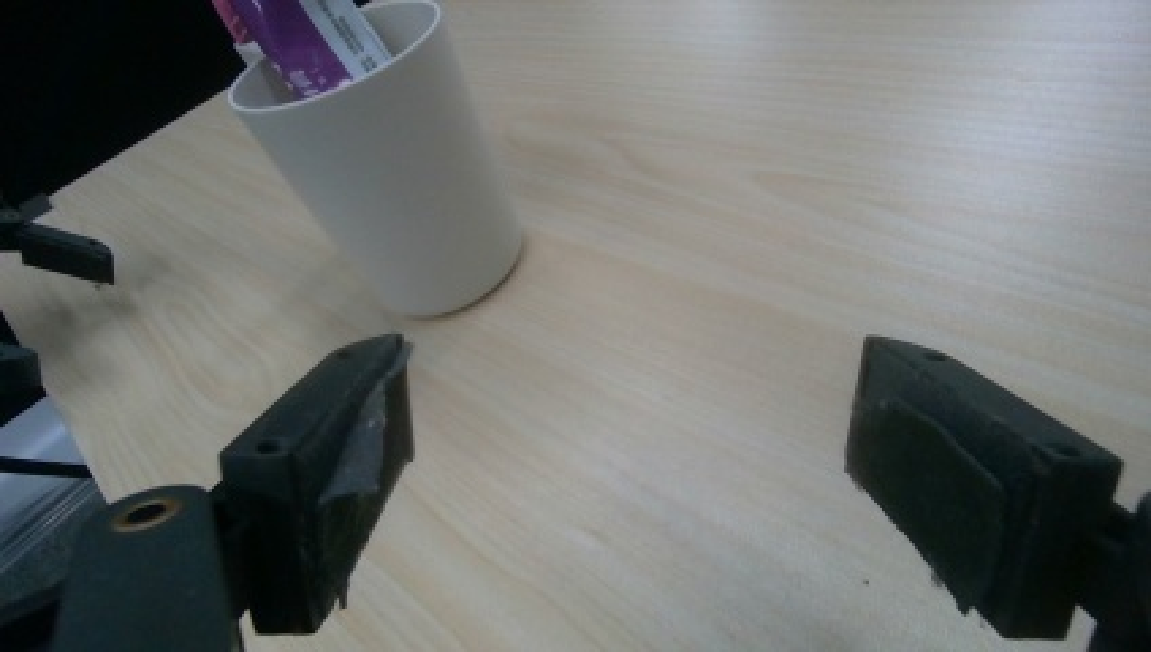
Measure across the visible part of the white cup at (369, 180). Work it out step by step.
Real span ≈ 6.6 cm
Edge pixels: (309, 211), (479, 125)
Span in pixels = √((479 − 309)² + (211 − 125)²) = 191 px
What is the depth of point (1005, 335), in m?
0.17
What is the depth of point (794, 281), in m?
0.20
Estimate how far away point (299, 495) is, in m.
0.06
